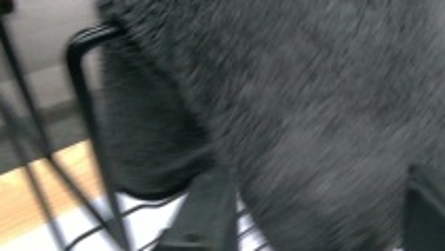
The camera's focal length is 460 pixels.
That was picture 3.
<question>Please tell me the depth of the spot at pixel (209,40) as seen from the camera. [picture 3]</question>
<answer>4.8 inches.</answer>
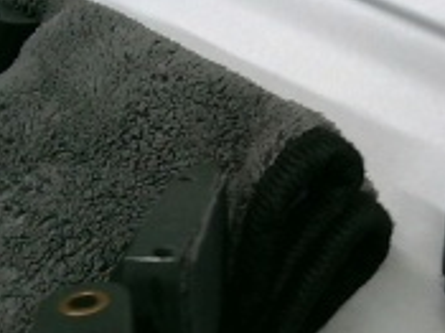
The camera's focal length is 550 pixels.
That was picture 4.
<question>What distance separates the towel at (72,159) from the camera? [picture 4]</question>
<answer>4.5 inches.</answer>
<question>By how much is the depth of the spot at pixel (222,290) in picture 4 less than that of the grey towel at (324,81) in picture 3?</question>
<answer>1.8 inches.</answer>
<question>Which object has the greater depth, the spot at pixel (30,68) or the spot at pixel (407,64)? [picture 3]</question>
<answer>The spot at pixel (30,68).</answer>
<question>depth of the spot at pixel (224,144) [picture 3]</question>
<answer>5.0 inches.</answer>
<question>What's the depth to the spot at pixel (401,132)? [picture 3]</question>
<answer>5.4 inches.</answer>
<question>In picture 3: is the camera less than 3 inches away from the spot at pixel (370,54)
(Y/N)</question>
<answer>N.</answer>
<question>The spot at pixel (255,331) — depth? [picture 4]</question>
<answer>3.4 inches.</answer>
